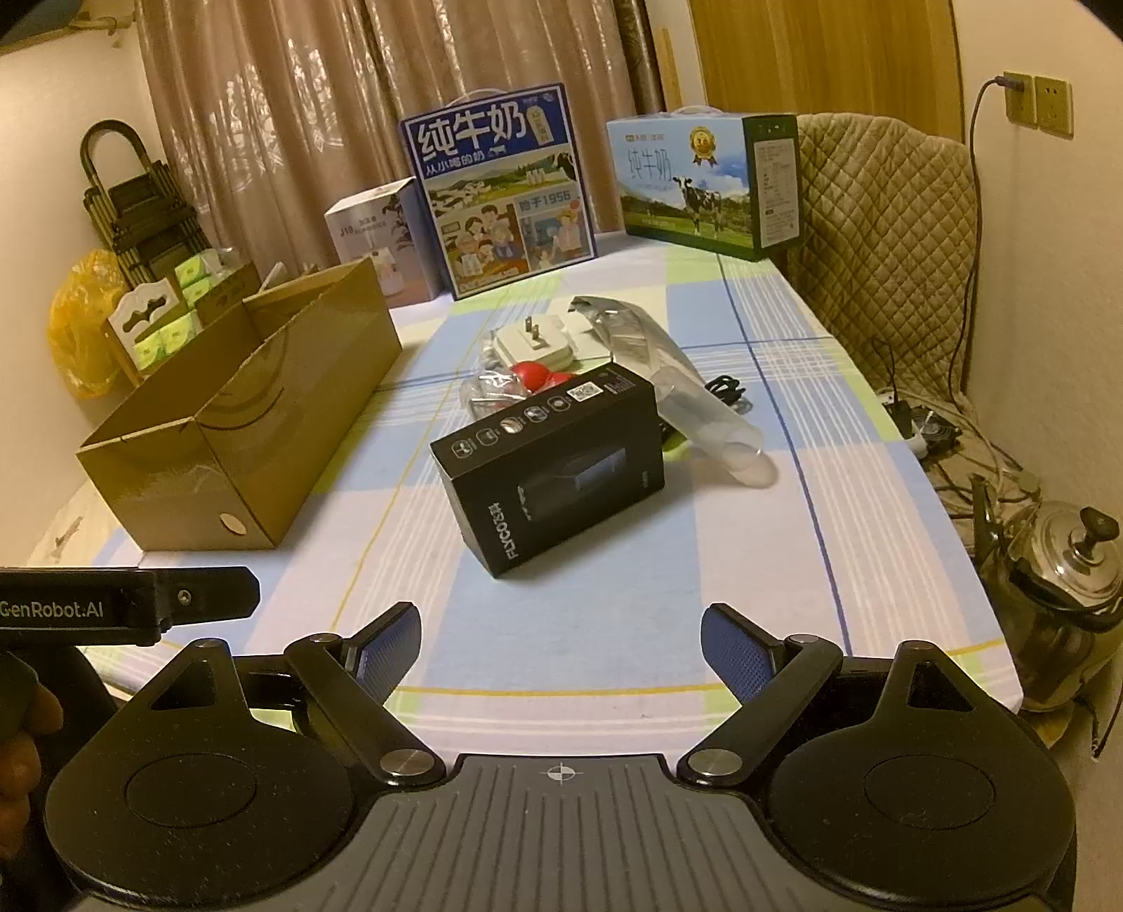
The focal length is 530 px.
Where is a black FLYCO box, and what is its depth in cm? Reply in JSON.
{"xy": [554, 463], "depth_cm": 28.6}
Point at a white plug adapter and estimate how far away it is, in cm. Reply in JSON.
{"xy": [526, 341], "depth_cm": 47.9}
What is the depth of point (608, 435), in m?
0.29
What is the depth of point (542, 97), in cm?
56.3
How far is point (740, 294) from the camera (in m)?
0.56
